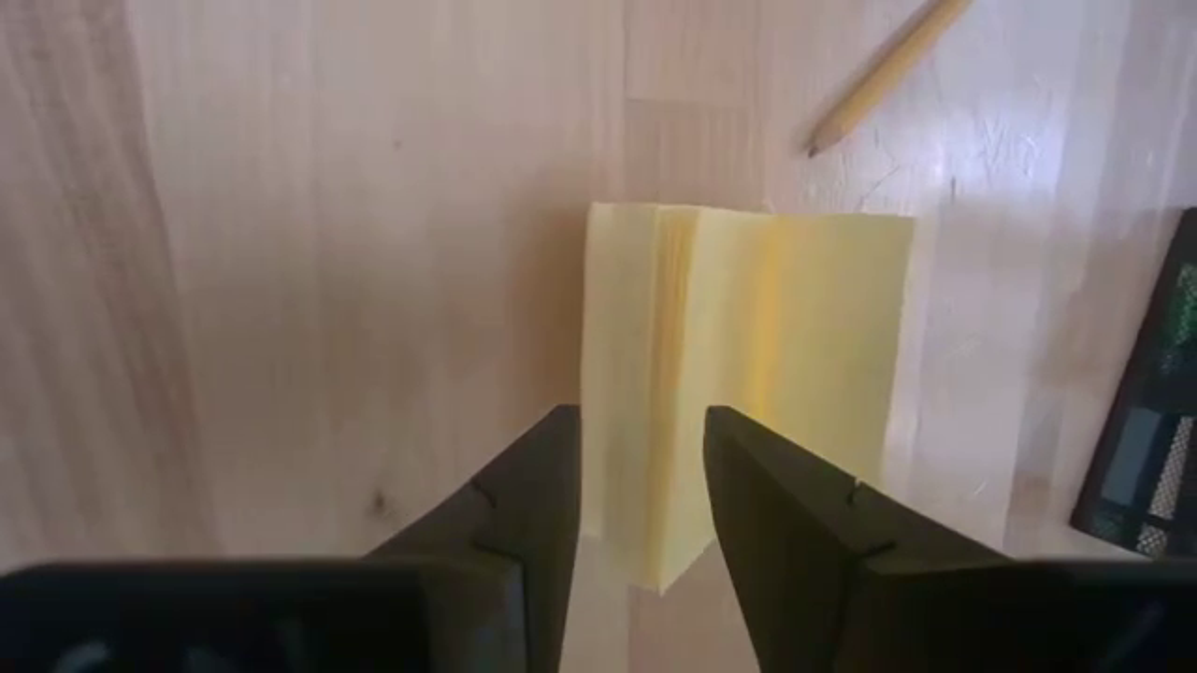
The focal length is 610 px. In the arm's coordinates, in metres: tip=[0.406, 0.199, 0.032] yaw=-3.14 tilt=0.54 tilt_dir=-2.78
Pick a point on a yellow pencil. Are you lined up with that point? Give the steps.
Yellow pencil: at (853, 109)
Where the gripper would land: (641, 426)
Offset right in the image ≈ 0.101 m
Offset up in the image ≈ 0.072 m
Image right, in the arm's axes = (cos(yaw), sin(yaw)) = (cos(-3.14), sin(-3.14)) = (-1.000, -0.002)
Image up, in the arm's axes = (-sin(yaw), cos(yaw)) = (0.002, -1.000)
Move = offset right · image right + offset up · image up = 0.101 · (-1.000, -0.002) + 0.072 · (0.002, -1.000) = (-0.101, -0.072) m
New position = tip + move = (0.406, 0.199) + (-0.101, -0.072) = (0.305, 0.127) m
Length of the move = √((-0.101)² + (-0.072)²) = 0.124 m
Lined up (within 0.02 m)? 0.124 ≥ 0.02, so no
